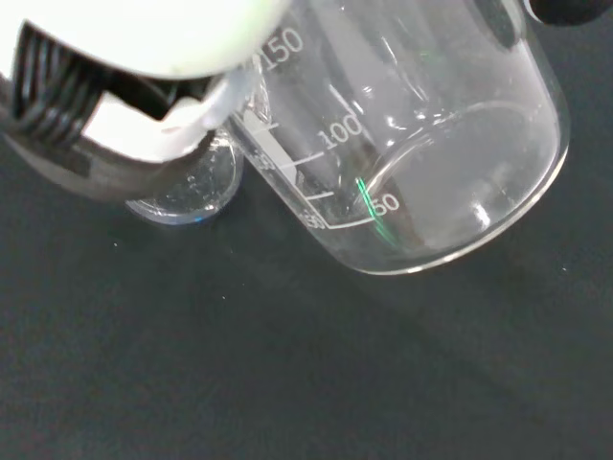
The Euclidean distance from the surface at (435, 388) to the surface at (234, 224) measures 13 centimeters.
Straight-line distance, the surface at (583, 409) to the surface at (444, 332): 8 centimeters.
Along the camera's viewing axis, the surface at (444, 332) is 29 centimeters out.
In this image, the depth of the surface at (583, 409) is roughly 29 centimeters.
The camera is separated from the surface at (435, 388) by 28 centimeters.
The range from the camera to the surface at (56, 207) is 28 centimeters.
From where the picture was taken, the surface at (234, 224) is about 29 centimeters away.
